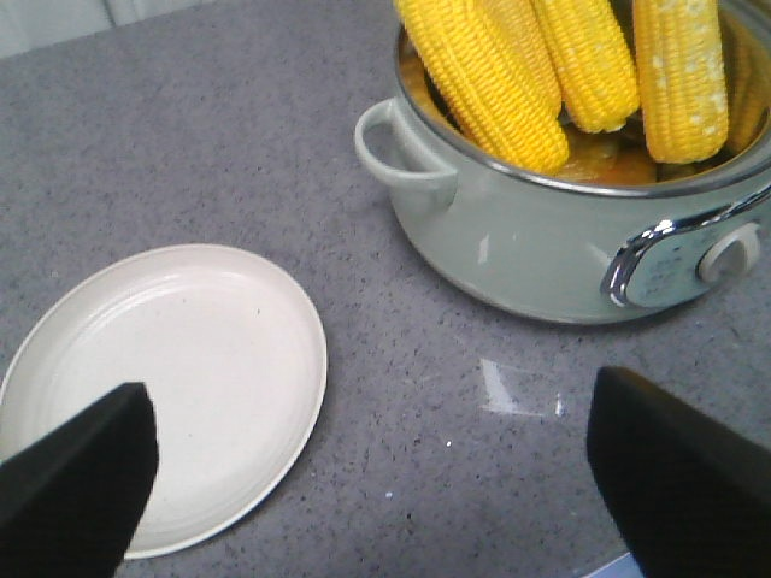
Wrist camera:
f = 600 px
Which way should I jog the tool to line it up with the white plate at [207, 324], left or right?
left
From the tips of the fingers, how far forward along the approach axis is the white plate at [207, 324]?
10.3 in
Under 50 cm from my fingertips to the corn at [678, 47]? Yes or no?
yes
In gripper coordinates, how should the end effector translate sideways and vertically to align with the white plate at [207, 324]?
left by 4.2 in, down by 4.6 in
